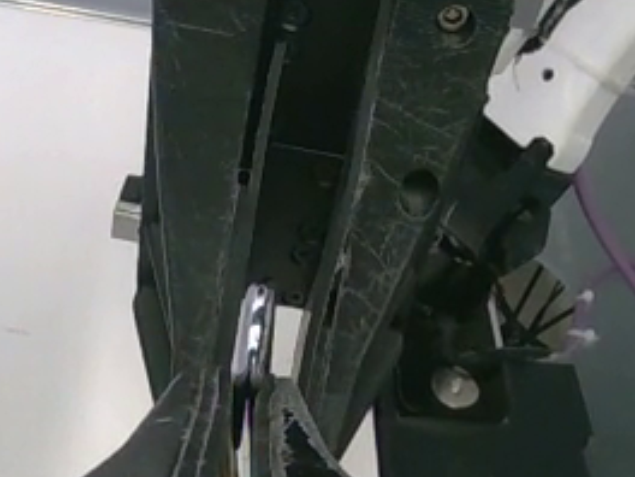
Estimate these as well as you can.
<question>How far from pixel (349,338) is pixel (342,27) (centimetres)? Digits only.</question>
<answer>6.4</answer>
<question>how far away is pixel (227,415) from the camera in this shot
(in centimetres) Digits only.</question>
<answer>12.1</answer>
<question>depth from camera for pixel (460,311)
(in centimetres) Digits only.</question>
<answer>59.7</answer>
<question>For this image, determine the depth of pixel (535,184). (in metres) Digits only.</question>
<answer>0.506</answer>
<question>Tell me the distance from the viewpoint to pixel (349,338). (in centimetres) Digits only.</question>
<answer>18.8</answer>
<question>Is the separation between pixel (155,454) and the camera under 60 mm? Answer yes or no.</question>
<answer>No.</answer>
